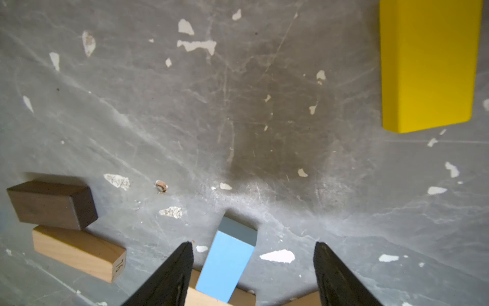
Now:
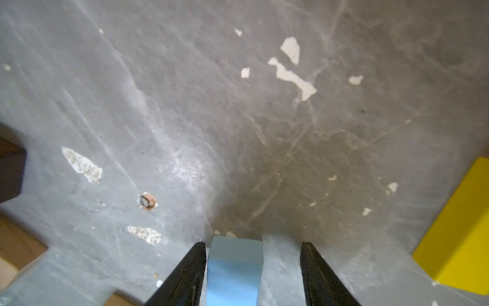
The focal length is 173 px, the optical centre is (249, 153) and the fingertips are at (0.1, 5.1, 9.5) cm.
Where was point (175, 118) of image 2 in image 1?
[147, 119]
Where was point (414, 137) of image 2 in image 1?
[309, 24]
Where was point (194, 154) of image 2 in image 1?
[169, 137]
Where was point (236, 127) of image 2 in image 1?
[183, 102]
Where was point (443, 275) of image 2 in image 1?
[404, 123]
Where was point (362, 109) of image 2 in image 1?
[255, 32]
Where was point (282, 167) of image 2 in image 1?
[227, 111]
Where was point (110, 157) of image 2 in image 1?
[128, 167]
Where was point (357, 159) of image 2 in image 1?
[276, 71]
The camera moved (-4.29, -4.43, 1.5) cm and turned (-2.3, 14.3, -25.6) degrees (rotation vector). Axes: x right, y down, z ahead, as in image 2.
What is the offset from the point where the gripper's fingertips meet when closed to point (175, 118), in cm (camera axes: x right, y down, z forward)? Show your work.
Match in image 1: (147, 119)
Lens distortion: small
With the camera's turn undone = (147, 119) rotated by (2.3, -14.3, 25.6) degrees = (111, 44)
Parallax in y = 44 − 118 = -74 px
Pixels from centre = 44 − 153 = -109 px
Depth = (focal length × move down − pixels from centre × move ahead) / parallax = (173 × (-4.43) − (-109) × 1.5) / (-74) = (-766.39 − (-163.5)) / (-74) = -602.89 / (-74) = 8.1 cm
Right of the camera = (x − centre x) × depth / focal length = (175 − 249) × 8.1 / 173 = -3.5 cm
Down from the camera = (y − centre y) × depth / focal length = (118 − 153) × 8.1 / 173 = -1.6 cm
Offset = (right, down, depth) − fingertips = (-3.5, -1.6, 8.1) − (0.1, 5.1, 9.5) = (-3.6, -6.7, -1.4) cm
Between the fingers? no
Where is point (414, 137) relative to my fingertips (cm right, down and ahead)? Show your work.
Match in image 1: (309, 24)
Lens distortion: small
With the camera's turn undone = (309, 24) rotated by (2.3, -14.3, 25.6) degrees = (313, 53)
Parallax in x = 313 − 414 = -101 px
Pixels from centre = 313 − 249 = 64 px
Depth = (focal length × move right − pixels from centre × move ahead) / parallax = (173 × (-4.29) − 64 × 1.5) / (-101) = (-742.17 − 96) / (-101) = -838.17 / (-101) = 8.3 cm
Right of the camera = (x − centre x) × depth / focal length = (414 − 249) × 8.3 / 173 = 7.9 cm
Down from the camera = (y − centre y) × depth / focal length = (137 − 153) × 8.3 / 173 = -0.8 cm
Offset = (right, down, depth) − fingertips = (7.9, -0.8, 8.3) − (0.1, 5.1, 9.5) = (7.8, -5.9, -1.2) cm
Between the fingers? no
